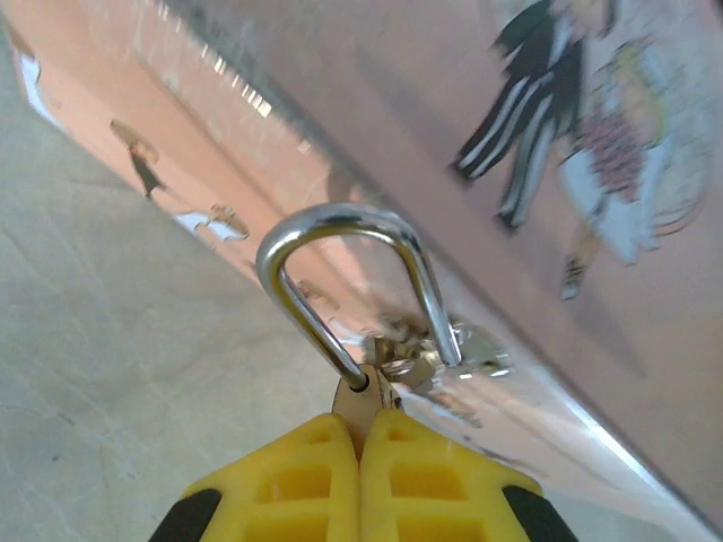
camera to the pink tin seen at (508, 136) distance pls
Report lengths in cm.
9.7 cm from the camera.
How much more remote from the camera is the spot at pixel (665, 172) than the spot at pixel (430, 438) in cm?
by 5.5 cm
Let me know the depth of the spot at pixel (119, 254). Report lengths in cm.
12.9 cm from the camera.
What's the camera's distance to the spot at pixel (693, 202) in cm?
About 14.0 cm.
Is the spot at pixel (133, 403) or the spot at pixel (624, 440) the nearer one?
The spot at pixel (624, 440) is in front.
How far is the spot at pixel (75, 296) from me, looking through this camera in cm?
Somewhere near 12.2 cm.
